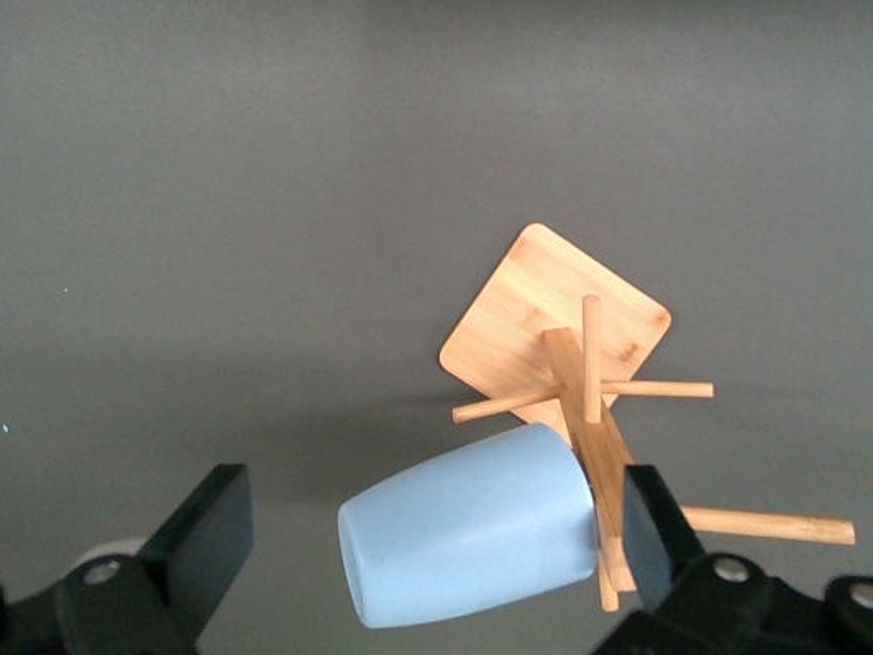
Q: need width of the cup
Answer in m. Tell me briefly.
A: The cup measures 0.070 metres across.
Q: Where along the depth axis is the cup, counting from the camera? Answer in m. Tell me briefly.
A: From the lens, the cup is about 0.277 metres away.
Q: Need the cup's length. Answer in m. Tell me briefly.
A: Lengthwise, the cup comes in at around 0.115 metres.
